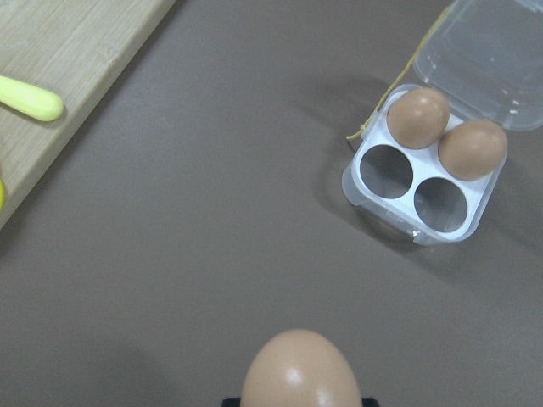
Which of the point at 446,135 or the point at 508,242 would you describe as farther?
the point at 508,242

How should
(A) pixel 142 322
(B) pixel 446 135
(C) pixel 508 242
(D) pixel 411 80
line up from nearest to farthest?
(A) pixel 142 322 < (B) pixel 446 135 < (C) pixel 508 242 < (D) pixel 411 80

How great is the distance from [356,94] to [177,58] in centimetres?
15.4

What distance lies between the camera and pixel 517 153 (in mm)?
345

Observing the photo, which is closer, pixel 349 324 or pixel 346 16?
pixel 349 324

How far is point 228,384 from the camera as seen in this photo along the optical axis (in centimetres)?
27.2

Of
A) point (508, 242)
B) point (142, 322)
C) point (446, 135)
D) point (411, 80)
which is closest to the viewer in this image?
point (142, 322)

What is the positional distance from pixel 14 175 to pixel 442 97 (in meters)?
0.307

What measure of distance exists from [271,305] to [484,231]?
18.5 centimetres

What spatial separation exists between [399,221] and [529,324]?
0.135m

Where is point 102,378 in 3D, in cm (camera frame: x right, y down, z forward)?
(-11.4, 11.6, 26.4)

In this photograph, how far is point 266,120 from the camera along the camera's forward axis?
0.324 m

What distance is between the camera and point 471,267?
31.4cm

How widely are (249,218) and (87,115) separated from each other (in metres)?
0.148

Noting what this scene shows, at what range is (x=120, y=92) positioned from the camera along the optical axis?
1.034 feet

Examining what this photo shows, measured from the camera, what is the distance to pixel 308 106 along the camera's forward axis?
0.332 meters

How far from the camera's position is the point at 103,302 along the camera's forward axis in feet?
0.904

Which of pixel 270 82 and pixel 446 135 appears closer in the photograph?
pixel 446 135

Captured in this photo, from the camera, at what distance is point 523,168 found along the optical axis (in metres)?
0.342

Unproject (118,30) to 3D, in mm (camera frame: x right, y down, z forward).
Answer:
(-121, -139, 311)

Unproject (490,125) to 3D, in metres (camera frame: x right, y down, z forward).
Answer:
(0.156, -0.058, 0.281)

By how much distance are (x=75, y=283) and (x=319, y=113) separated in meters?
0.228

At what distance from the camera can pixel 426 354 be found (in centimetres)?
29.3
